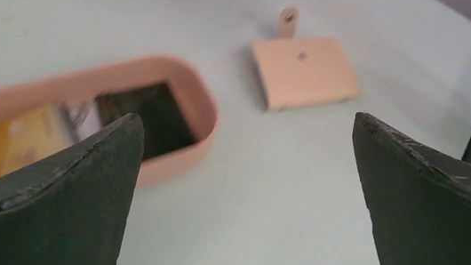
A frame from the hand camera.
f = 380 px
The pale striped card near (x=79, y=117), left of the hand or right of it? Left.
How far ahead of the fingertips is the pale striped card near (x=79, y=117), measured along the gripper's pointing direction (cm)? 9.4 centimetres.
